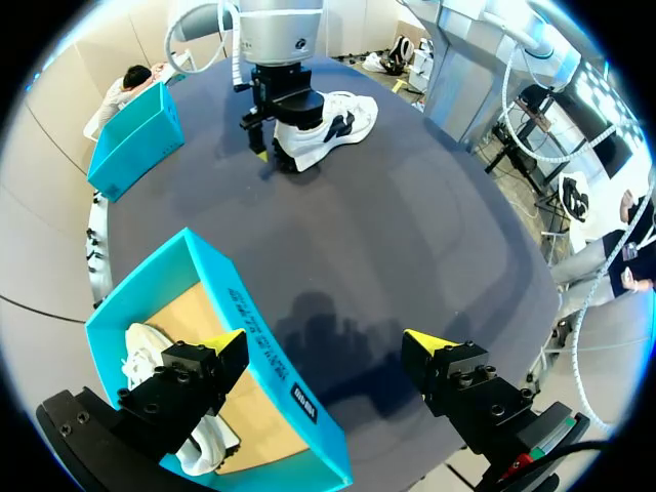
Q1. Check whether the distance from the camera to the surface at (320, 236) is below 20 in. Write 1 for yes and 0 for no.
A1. 1

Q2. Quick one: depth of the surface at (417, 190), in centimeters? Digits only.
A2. 41

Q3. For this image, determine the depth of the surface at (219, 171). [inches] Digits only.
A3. 17

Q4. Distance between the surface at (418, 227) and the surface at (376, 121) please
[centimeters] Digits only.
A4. 31

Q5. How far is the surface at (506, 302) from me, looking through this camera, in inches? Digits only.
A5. 13

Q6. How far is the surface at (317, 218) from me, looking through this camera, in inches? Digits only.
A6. 15

